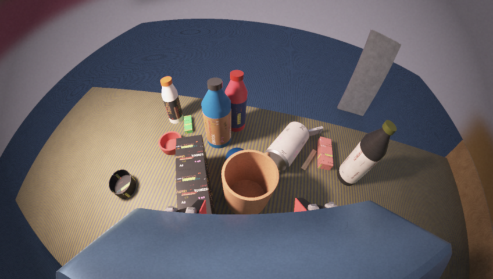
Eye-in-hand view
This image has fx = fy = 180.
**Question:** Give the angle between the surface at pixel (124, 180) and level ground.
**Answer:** approximately 0°

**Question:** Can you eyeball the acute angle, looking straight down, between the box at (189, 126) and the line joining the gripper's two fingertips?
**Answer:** approximately 76°

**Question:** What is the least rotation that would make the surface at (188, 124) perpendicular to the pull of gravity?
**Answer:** approximately 1°

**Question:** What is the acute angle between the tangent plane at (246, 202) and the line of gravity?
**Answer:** approximately 1°

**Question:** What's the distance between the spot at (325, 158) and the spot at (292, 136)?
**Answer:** approximately 113 millimeters

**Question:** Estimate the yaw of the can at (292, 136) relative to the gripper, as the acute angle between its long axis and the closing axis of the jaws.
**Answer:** approximately 51°

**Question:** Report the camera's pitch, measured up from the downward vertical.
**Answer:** approximately 39°

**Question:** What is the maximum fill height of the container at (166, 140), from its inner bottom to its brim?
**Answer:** approximately 24 millimeters

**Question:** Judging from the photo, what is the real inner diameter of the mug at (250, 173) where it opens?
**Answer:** approximately 86 millimeters

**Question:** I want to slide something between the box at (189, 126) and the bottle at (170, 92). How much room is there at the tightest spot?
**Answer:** approximately 5 millimeters

